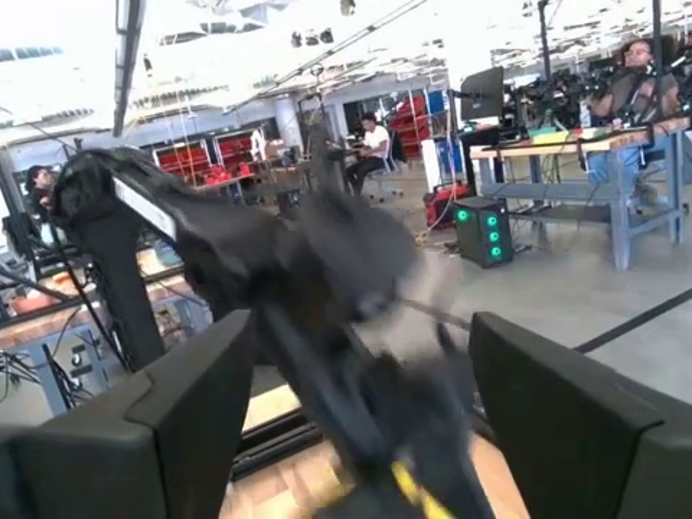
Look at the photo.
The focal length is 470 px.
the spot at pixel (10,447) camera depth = 0.03 meters
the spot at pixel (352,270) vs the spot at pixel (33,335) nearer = the spot at pixel (352,270)
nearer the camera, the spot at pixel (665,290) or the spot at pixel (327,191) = the spot at pixel (327,191)
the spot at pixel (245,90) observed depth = 4.61 meters
